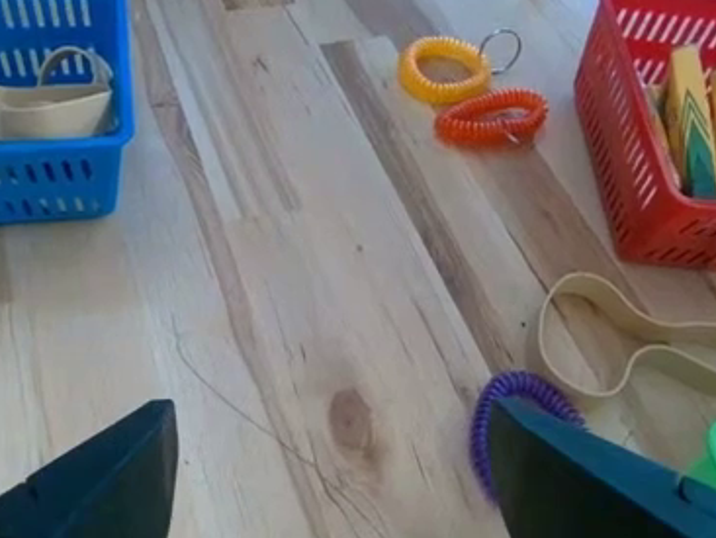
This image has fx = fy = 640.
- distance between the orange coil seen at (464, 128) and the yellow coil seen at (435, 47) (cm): 6.8
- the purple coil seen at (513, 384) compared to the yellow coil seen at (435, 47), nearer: purple coil
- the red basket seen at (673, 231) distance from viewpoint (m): 0.273
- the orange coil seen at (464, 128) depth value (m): 0.329
